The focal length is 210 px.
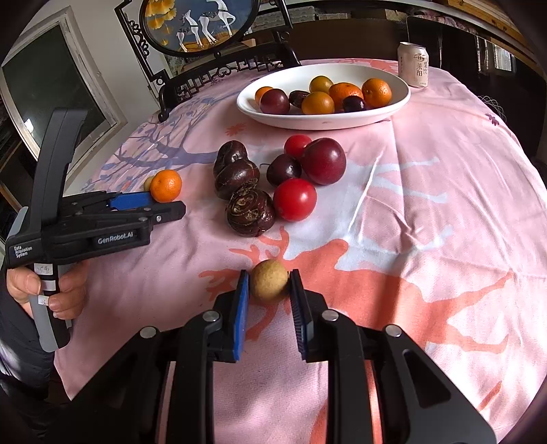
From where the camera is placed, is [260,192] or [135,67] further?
[135,67]

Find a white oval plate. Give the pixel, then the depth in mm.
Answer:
(321, 119), 185 mm

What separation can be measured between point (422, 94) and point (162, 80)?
2.022ft

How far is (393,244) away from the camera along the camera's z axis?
0.125 meters

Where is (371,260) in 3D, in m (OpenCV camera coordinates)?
(0.066, 0.024, 0.125)

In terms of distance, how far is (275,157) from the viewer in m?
0.213

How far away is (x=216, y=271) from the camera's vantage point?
15.0 cm

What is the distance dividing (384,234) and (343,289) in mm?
49

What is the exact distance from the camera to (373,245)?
0.130 meters

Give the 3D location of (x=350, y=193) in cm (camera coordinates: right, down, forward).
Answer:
(6.5, -2.4, 16.0)

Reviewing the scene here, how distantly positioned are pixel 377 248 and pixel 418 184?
0.247ft

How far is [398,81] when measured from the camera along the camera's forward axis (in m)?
0.219

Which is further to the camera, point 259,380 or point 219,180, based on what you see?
point 219,180

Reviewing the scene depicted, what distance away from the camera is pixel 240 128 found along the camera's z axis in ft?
0.893

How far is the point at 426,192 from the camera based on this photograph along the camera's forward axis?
0.455ft

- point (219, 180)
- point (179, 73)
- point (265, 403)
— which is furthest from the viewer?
point (179, 73)

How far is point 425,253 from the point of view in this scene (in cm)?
10.9

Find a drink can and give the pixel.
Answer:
[413, 65]

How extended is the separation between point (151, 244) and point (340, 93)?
10.54 inches
